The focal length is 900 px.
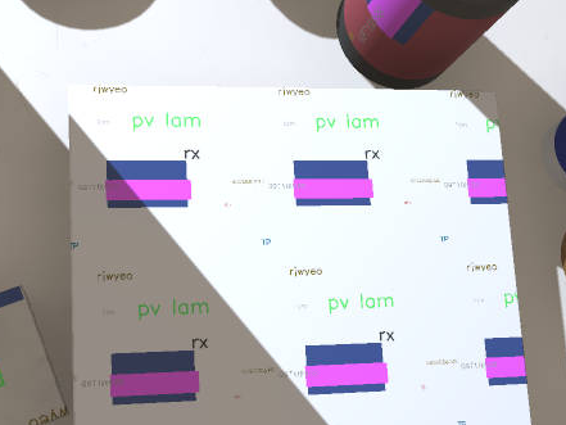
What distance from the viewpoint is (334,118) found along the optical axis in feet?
1.377

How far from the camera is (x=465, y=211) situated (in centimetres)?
42.4

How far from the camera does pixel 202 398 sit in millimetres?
379

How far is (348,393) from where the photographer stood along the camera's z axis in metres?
0.393

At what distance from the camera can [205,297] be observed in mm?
388

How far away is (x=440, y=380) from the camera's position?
403 millimetres

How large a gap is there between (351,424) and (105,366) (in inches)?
4.27

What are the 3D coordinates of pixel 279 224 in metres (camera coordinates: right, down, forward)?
(-0.002, 0.005, 0.403)

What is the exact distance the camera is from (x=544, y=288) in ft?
1.603

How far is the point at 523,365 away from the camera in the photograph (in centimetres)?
41.3

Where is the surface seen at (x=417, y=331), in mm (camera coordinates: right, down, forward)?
(60, 54, 406)

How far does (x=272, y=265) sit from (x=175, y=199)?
5.2cm

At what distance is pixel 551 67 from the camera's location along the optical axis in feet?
1.705

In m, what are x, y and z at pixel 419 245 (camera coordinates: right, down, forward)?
(0.062, 0.015, 0.415)
